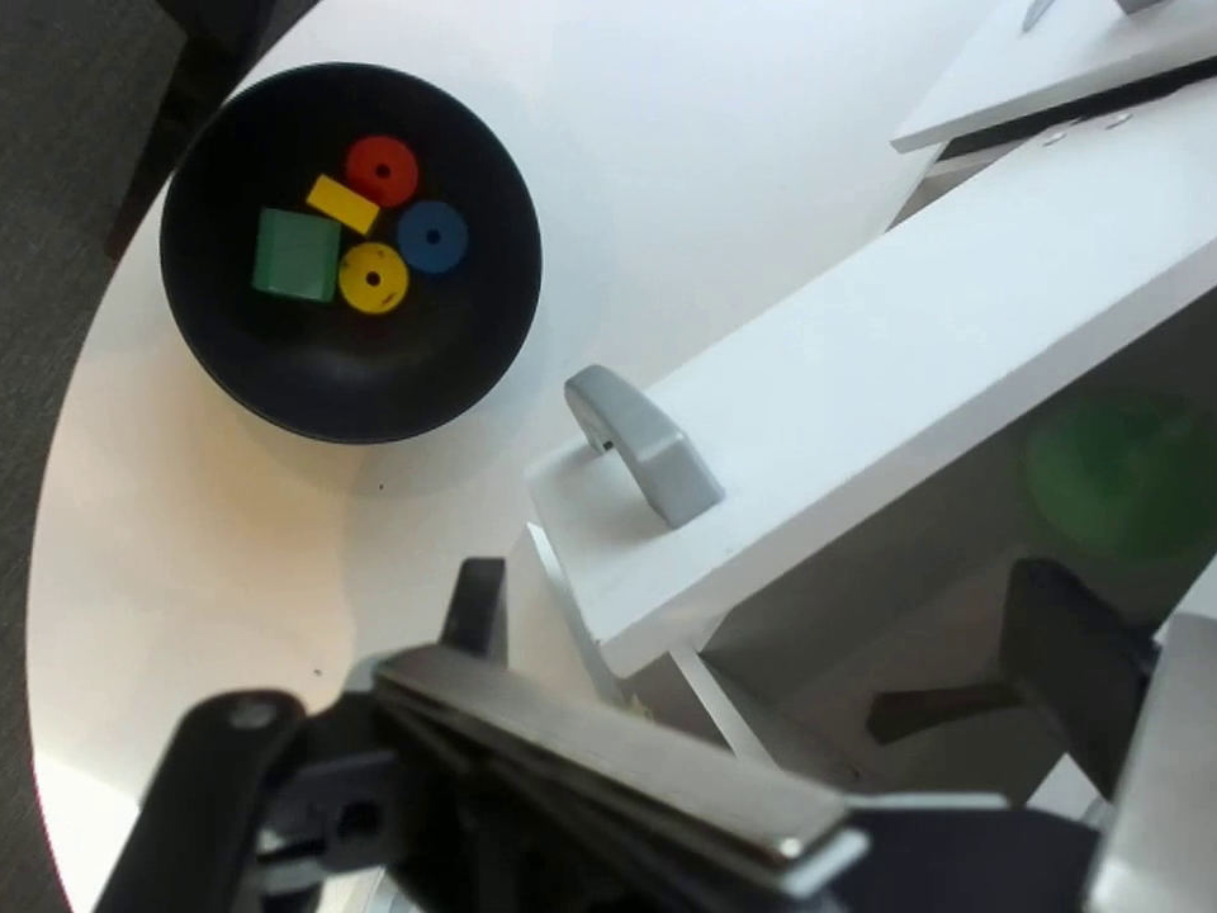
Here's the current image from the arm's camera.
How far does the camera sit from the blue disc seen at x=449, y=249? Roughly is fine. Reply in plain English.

From where the picture was taken, the blue disc seen at x=449, y=249 is about 47 centimetres away.

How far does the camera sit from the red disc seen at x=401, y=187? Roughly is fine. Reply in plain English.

From where the picture was taken, the red disc seen at x=401, y=187 is about 46 centimetres away.

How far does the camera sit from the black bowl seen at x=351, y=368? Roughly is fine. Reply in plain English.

From where the picture was taken, the black bowl seen at x=351, y=368 is about 48 centimetres away.

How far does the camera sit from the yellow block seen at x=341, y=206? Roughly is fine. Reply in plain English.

From where the picture was taken, the yellow block seen at x=341, y=206 is about 45 centimetres away.

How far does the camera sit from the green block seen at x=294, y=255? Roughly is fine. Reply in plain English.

From where the picture was taken, the green block seen at x=294, y=255 is about 45 centimetres away.

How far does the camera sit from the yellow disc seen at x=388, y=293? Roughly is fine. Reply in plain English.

From where the picture was taken, the yellow disc seen at x=388, y=293 is about 48 centimetres away.

